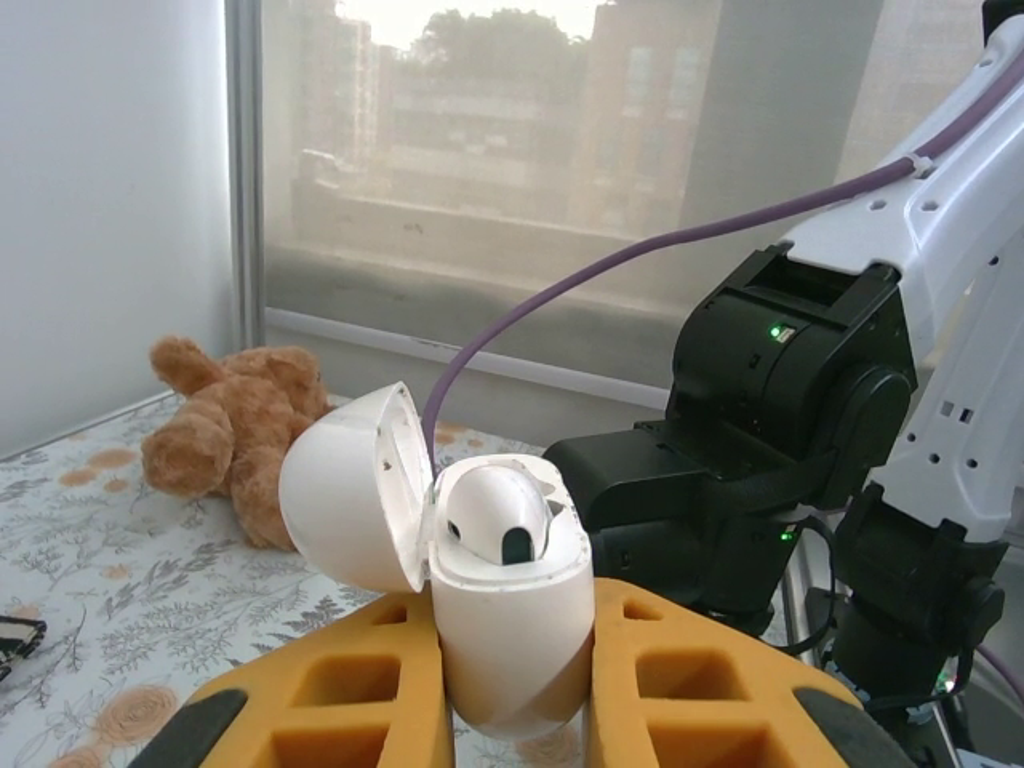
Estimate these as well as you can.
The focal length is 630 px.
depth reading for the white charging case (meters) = 0.073
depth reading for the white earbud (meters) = 0.072
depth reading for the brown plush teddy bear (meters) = 0.484
